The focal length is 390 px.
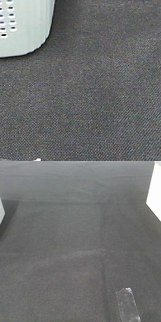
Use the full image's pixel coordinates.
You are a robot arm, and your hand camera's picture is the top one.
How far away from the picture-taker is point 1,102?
39.3 cm

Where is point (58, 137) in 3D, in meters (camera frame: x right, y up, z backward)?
(-0.021, -0.052, -0.378)

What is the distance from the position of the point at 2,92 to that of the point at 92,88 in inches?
3.59

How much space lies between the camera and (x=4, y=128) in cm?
37.9

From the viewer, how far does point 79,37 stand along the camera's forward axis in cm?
44.0

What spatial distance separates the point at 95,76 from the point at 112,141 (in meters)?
0.071

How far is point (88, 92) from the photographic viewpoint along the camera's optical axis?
404 mm

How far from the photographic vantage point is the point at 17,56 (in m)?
0.421

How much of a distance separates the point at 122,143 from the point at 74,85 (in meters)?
0.073

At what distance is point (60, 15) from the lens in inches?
17.88

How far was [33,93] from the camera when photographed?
0.399 metres

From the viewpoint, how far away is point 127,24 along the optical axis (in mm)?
453

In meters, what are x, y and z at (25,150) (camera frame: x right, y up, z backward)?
(-0.051, -0.063, -0.369)

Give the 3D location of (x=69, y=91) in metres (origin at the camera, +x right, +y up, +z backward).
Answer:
(-0.012, -0.011, -0.403)

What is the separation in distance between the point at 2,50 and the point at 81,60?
0.086 m

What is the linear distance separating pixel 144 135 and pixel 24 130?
0.367ft

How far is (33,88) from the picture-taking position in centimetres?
40.2

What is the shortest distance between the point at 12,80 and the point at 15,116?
39 mm
